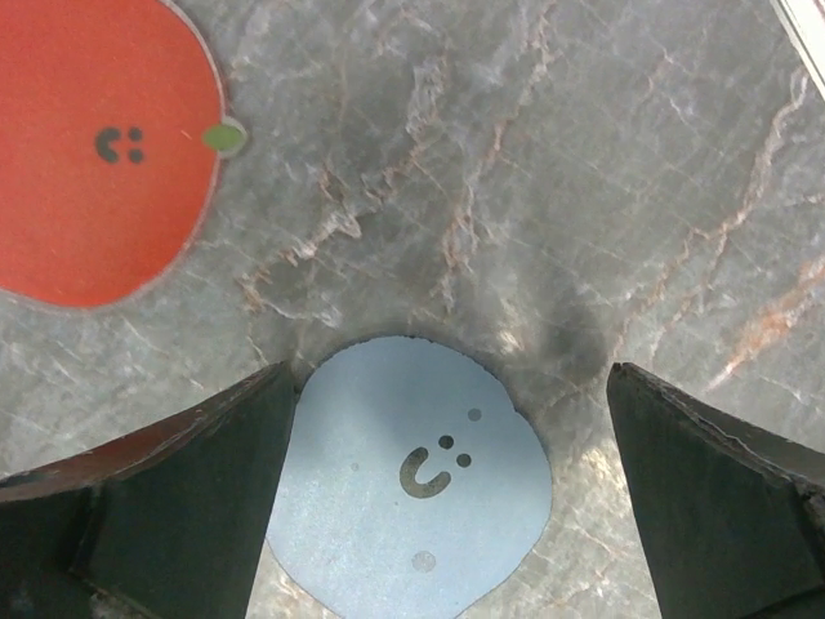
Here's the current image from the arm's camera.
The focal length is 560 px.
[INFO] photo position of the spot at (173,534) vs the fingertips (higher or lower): lower
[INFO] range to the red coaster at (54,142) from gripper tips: 5 inches
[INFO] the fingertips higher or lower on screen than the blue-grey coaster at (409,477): higher
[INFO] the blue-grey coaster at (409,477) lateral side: left
